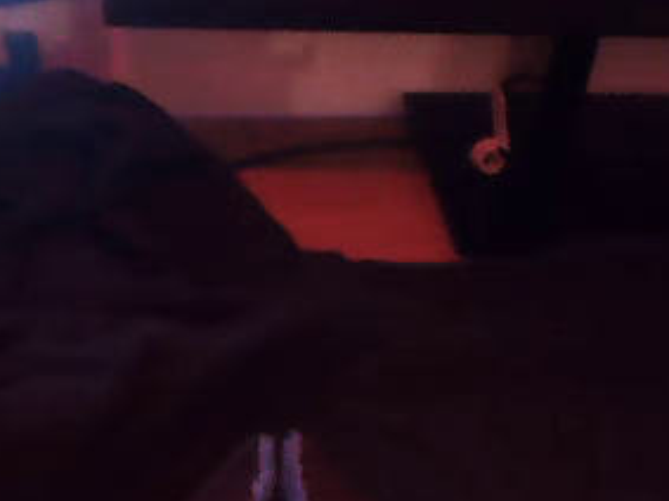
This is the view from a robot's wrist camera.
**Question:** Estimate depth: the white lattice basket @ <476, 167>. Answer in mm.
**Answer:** This photo doesn't show any white lattice basket.

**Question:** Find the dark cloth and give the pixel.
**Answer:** <606, 462>

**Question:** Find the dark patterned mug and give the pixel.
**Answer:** No dark patterned mug in view, so I can't say.

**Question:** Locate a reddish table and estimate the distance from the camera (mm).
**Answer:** <325, 204>, 588 millimetres

